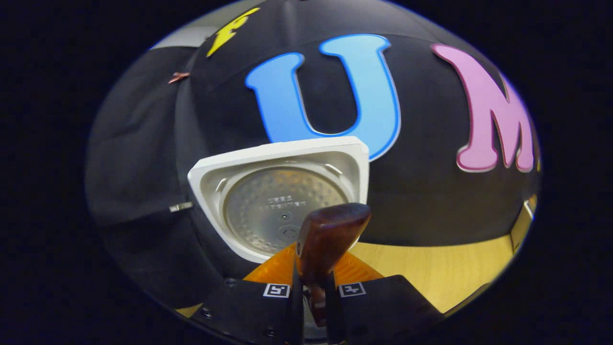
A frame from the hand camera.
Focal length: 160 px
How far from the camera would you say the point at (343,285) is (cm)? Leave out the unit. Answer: 6.5
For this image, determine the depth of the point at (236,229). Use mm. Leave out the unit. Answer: 200
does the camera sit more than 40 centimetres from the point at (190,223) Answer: yep
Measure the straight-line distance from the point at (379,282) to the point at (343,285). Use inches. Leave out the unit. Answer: 0.8
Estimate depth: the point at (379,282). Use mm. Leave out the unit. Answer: 61
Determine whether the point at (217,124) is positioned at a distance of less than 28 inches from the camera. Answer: yep
